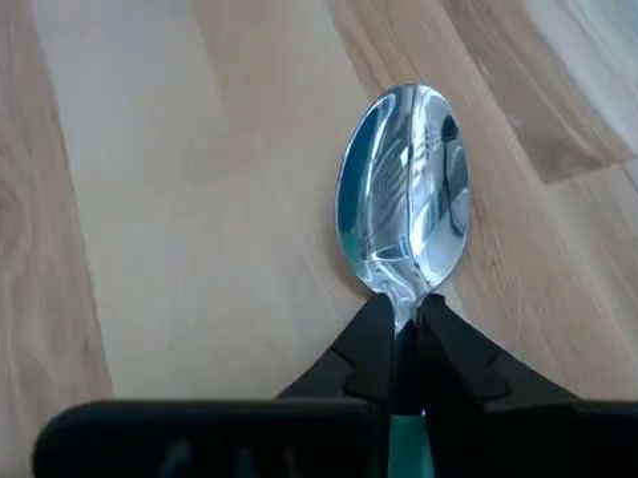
Q1. closest to cam between the spot at x=81, y=162 and the spot at x=9, y=426?
A1. the spot at x=9, y=426

Q2. closest to cam between the spot at x=19, y=377 and the spot at x=488, y=221?
A2. the spot at x=19, y=377

Q3. closest to cam between the spot at x=513, y=97 and the spot at x=76, y=307?
A3. the spot at x=76, y=307

Q4. In this picture, how far from the camera is the spot at x=188, y=383?
A4. 10 cm

